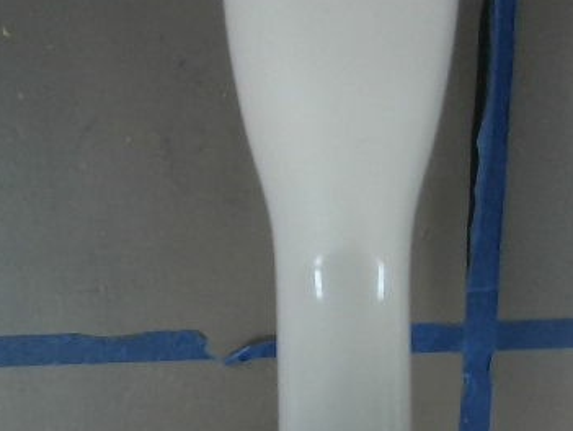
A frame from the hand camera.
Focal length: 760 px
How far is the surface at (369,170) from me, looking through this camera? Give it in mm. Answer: 122
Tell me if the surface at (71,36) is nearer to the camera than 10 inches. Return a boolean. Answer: true
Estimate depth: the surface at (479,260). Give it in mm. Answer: 224
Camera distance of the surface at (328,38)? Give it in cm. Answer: 11.9
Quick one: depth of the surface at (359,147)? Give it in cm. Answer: 12.2
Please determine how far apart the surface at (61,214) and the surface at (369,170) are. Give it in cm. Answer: 12.2
